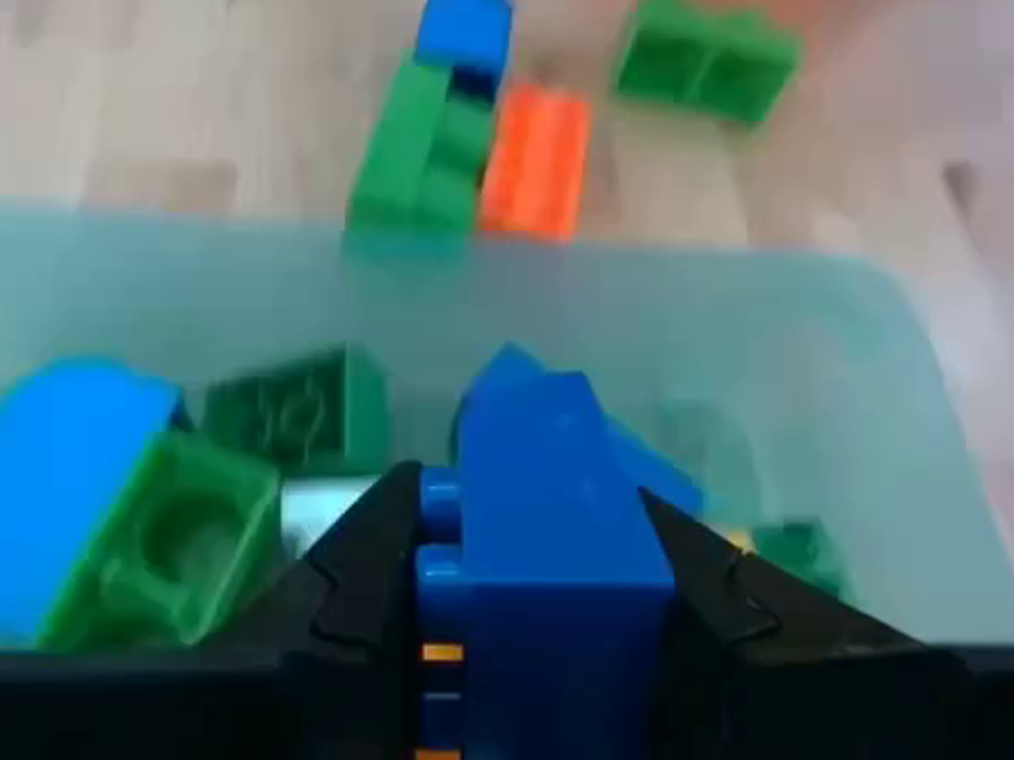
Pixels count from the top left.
Measured across, the orange brick at (537, 156) comes to 1.2 in.
The vector from the orange brick at (537, 156) to the blue brick at (467, 10) has a length of 2.5 in.
